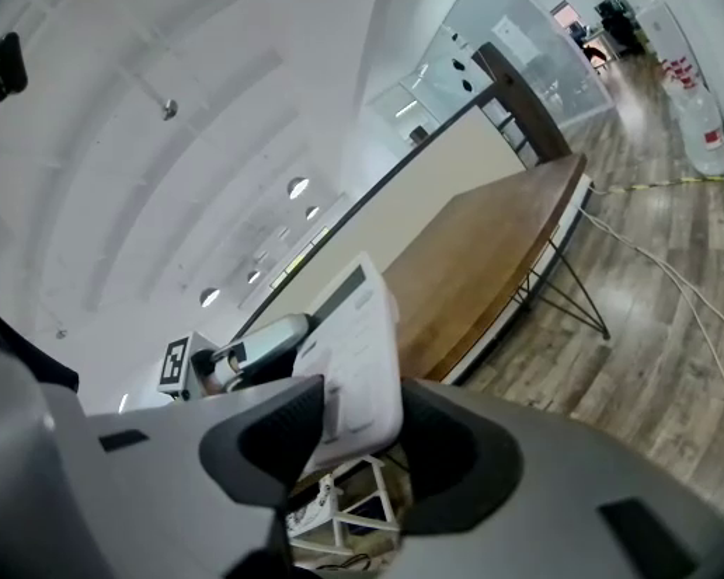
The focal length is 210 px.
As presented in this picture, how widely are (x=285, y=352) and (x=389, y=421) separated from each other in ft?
0.435

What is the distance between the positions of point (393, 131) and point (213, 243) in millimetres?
4456

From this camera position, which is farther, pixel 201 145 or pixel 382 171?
pixel 382 171

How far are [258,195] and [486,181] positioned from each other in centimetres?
475.0

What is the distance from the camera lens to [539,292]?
102.5 cm

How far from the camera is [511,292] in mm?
312

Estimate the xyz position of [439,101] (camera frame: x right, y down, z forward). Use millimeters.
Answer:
(1542, -3656, 3100)

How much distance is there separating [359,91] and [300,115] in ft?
6.234

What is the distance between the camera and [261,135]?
3158 mm

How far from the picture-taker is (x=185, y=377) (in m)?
0.161

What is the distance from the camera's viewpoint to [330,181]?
523.0 cm

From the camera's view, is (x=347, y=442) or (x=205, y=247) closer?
(x=347, y=442)

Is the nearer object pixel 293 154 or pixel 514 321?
pixel 514 321

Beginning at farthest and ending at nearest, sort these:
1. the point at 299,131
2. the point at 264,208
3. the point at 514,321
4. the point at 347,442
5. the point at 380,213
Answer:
the point at 264,208
the point at 299,131
the point at 514,321
the point at 380,213
the point at 347,442

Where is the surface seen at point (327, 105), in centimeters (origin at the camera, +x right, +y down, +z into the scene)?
(-56.5, -295.6, 268.7)

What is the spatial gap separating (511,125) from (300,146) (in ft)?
14.483

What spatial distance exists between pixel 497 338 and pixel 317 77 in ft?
12.046

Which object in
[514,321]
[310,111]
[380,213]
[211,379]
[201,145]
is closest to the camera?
[211,379]

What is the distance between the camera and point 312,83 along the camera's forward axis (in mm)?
2284

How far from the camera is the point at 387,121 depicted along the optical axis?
10.445 ft

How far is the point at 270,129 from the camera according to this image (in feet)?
10.457

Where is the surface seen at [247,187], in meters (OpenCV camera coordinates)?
(-2.435, -2.133, 3.855)

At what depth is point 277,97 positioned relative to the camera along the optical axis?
2703 mm
